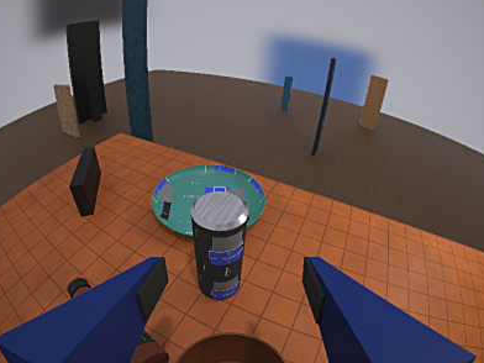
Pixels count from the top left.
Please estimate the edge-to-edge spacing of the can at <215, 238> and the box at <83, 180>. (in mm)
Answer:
228
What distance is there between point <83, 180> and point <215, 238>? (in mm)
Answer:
278
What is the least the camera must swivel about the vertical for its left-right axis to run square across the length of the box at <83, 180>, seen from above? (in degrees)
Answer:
23
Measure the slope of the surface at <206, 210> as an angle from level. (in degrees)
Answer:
0
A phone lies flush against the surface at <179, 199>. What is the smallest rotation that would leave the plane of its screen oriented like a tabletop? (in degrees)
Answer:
0
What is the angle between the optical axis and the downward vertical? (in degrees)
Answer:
55
